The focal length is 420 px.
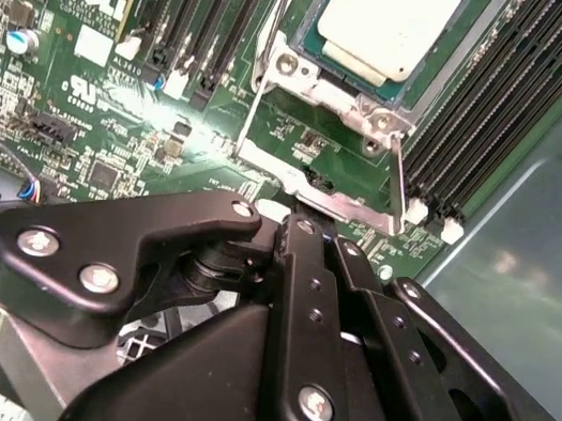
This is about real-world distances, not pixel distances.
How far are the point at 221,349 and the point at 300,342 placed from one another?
0.55 inches

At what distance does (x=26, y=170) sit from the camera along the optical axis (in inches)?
7.02

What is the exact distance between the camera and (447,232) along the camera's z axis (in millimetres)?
192

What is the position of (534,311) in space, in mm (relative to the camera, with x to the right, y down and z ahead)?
(93, 37, 154)

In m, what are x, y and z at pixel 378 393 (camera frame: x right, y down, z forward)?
(0.019, 0.036, 0.082)

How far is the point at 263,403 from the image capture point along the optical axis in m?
0.064

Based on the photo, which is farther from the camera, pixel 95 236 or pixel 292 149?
pixel 292 149

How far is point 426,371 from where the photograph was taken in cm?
8.4

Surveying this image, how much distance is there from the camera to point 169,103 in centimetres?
18.2

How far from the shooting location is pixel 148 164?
0.194 meters

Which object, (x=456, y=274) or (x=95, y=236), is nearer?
(x=95, y=236)

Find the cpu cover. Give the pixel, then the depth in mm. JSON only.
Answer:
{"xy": [328, 89], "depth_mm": 172}

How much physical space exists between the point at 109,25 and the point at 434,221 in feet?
0.517

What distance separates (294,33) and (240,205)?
3.26 inches

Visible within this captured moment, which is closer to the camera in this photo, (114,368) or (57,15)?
(114,368)

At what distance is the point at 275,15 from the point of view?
0.541 ft

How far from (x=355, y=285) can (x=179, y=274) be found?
0.150ft

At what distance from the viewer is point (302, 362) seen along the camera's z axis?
70mm
